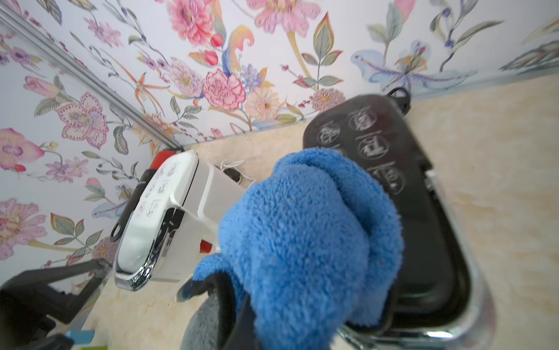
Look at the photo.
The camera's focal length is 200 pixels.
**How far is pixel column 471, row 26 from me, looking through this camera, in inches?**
Approximately 13.3 in.

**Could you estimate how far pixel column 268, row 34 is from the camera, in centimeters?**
Roughly 43.2 cm from the viewpoint.

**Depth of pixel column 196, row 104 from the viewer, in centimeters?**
That's 67.4 cm.

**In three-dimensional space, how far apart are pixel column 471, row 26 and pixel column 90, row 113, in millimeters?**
Straight line: 1037 mm.

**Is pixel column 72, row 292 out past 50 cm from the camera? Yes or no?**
no

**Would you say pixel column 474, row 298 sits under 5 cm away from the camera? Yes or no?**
no

